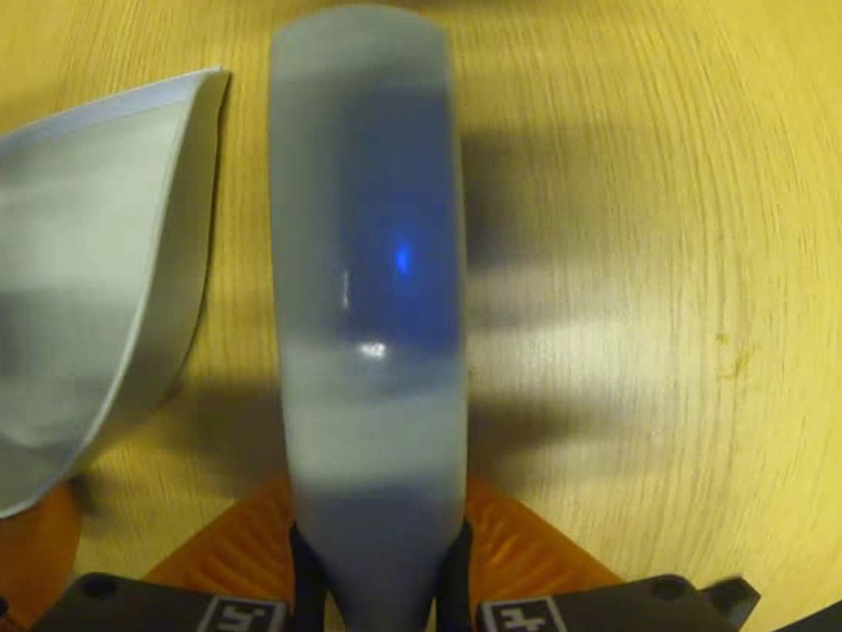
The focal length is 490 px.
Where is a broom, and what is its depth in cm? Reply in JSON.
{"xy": [365, 281], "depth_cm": 8.4}
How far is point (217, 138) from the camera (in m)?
0.142
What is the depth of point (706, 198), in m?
0.119
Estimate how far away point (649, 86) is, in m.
0.121
